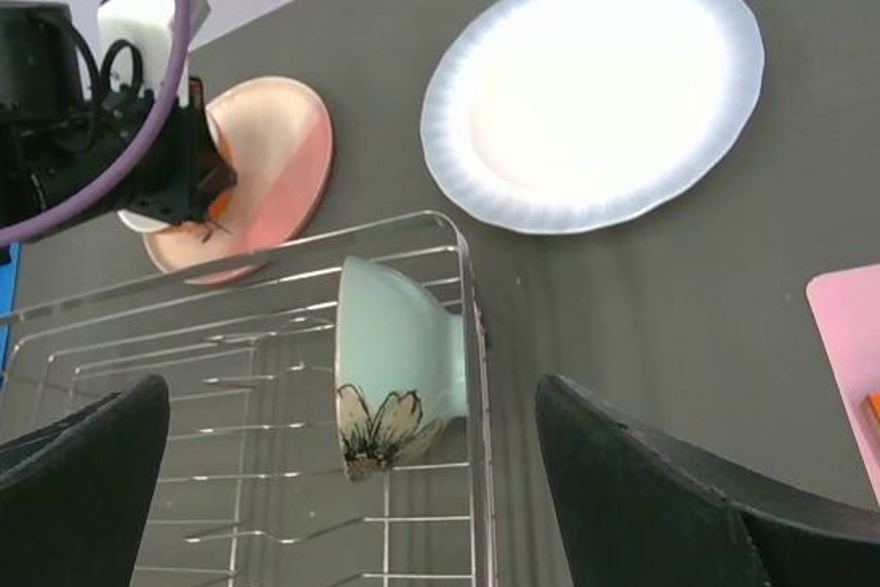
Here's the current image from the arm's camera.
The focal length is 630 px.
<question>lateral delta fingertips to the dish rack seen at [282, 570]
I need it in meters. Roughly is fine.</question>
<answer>Left: 0.05 m.</answer>
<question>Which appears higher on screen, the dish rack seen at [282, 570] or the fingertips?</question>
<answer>The fingertips.</answer>
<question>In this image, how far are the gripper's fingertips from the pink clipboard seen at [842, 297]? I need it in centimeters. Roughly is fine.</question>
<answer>Around 30 cm.</answer>
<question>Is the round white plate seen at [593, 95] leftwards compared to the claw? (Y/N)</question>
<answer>N.</answer>
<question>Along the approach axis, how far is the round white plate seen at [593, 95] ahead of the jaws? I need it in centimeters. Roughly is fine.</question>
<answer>Around 29 cm.</answer>
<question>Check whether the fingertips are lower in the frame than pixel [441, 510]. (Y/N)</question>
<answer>N.</answer>
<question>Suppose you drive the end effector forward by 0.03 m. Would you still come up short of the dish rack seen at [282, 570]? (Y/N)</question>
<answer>Y.</answer>
